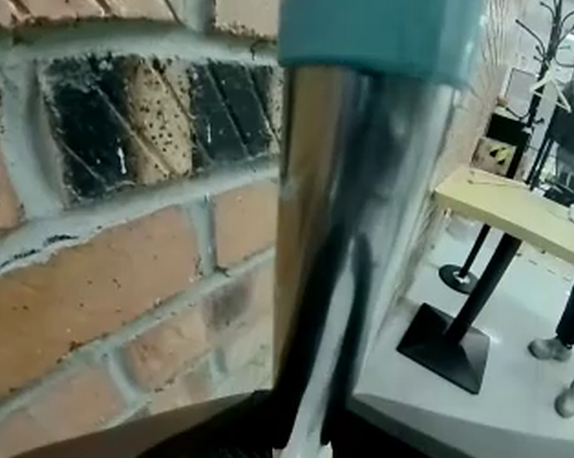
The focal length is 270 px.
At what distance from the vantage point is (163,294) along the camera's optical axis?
130mm

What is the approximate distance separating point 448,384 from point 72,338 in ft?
4.215

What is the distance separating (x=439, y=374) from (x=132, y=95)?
51.02 inches

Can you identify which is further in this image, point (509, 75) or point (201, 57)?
point (509, 75)

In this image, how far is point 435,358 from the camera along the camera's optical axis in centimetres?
102.1

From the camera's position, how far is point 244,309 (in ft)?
0.637

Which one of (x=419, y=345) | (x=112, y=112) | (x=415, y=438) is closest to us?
(x=415, y=438)

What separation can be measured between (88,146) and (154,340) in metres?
0.103

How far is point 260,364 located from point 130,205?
0.216m

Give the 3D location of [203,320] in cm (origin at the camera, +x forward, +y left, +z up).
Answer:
(16.3, 5.3, -5.6)

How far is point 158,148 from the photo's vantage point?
10.3 cm

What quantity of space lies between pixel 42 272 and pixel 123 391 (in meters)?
0.088

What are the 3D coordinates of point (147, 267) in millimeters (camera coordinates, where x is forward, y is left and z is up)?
(117, 64, -16)

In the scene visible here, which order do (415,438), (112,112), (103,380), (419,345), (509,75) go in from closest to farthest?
(415,438) < (112,112) < (103,380) < (419,345) < (509,75)

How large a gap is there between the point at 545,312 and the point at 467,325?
0.985 metres

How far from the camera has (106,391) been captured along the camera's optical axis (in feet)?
0.380

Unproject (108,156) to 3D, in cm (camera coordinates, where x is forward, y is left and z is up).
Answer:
(8.8, 6.3, 2.7)

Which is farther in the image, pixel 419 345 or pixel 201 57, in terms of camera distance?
pixel 419 345

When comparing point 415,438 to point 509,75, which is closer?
point 415,438

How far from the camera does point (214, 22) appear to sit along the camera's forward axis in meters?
0.097

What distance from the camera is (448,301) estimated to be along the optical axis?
1396mm

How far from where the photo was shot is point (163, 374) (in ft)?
0.487

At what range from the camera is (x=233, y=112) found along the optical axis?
0.407ft
